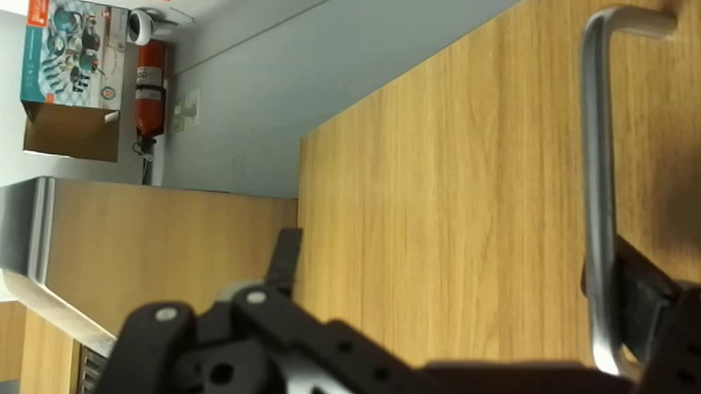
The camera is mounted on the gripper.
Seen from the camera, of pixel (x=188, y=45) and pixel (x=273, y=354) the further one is pixel (x=188, y=45).
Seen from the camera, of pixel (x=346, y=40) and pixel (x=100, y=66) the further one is pixel (x=100, y=66).
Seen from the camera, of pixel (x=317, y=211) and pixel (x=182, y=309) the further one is pixel (x=317, y=211).
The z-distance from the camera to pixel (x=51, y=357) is 1137mm.
